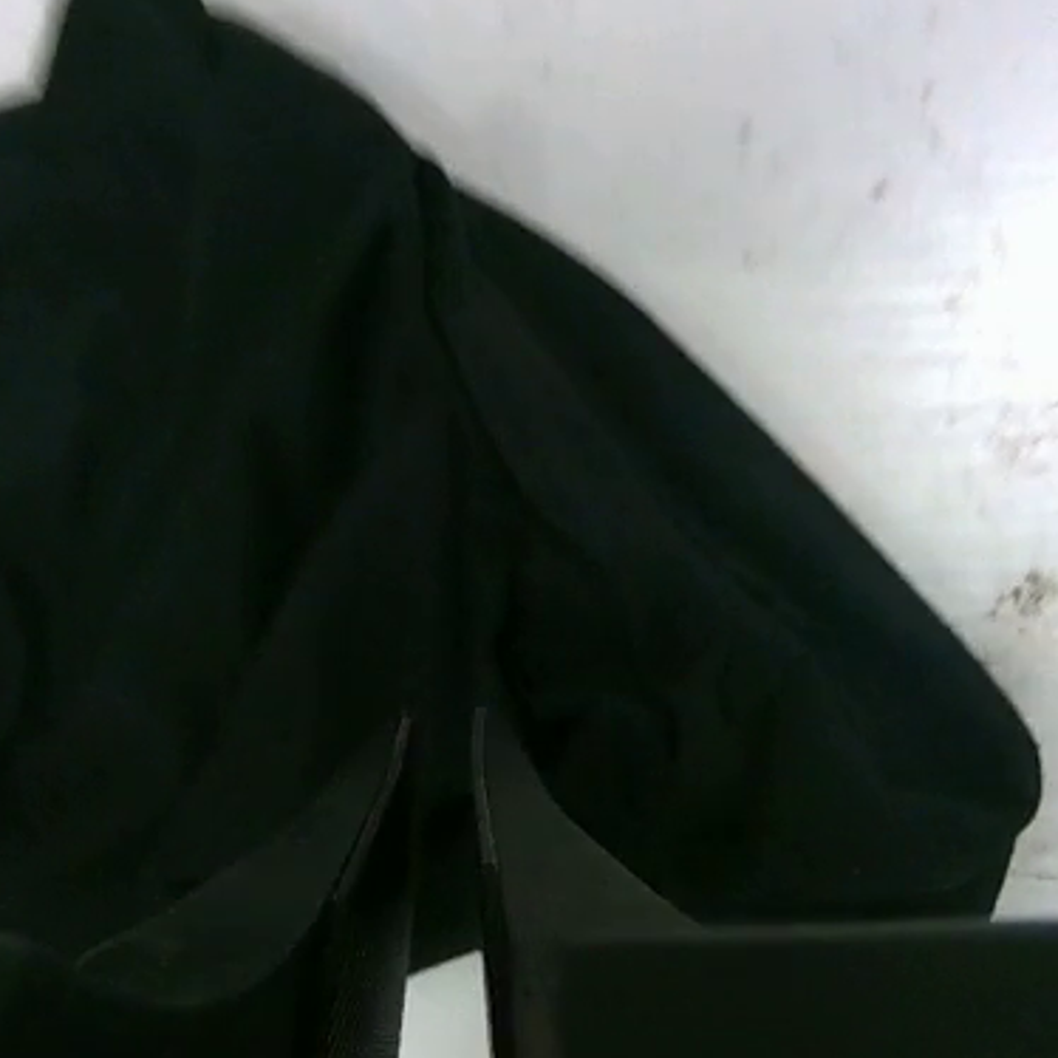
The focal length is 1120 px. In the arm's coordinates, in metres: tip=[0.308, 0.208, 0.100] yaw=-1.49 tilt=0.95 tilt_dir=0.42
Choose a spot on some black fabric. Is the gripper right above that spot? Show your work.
Black fabric: pixel (171, 448)
Going straight down, the gripper lands at: (611, 692)
Offset right in the image ≈ -0.103 m
Offset up in the image ≈ 0.052 m
Image right, in the arm's axes = (cos(yaw), sin(yaw)) = (cos(-1.49), sin(-1.49)) = (0.081, -0.997)
Image up, in the arm's axes = (-sin(yaw), cos(yaw)) = (0.997, 0.081)
Move = offset right × image right + offset up × image up = -0.103 × (0.081, -0.997) + 0.052 × (0.997, 0.081) = (0.044, 0.107) m
Goal = tip + move = (0.308, 0.208) + (0.044, 0.107) = (0.352, 0.315) m
Length of the move = √(0.044² + 0.107²) = 0.116 m
Lined up (within 0.02 m)? 0.116 ≥ 0.02, so no
